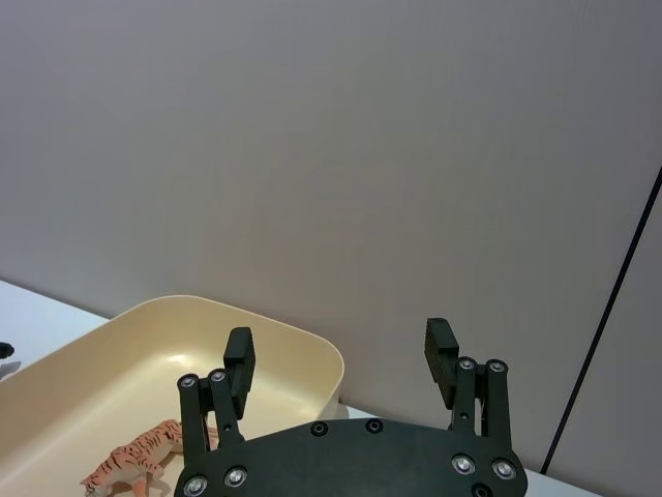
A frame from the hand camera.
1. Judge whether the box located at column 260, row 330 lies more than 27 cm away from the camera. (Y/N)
Y.
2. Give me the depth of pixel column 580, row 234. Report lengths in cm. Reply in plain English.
Pixel column 580, row 234 lies at roughly 31.6 cm from the camera.
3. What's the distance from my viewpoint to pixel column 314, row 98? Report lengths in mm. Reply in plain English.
In this image, the depth of pixel column 314, row 98 is roughly 351 mm.
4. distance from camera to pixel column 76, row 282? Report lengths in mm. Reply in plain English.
The estimated depth of pixel column 76, row 282 from the camera is 549 mm.
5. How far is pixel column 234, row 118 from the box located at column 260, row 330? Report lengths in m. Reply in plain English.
The real-world distance between pixel column 234, row 118 and the box located at column 260, row 330 is approximately 0.218 m.
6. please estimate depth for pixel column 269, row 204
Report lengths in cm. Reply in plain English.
From where the picture was taken, pixel column 269, row 204 is about 40.2 cm away.
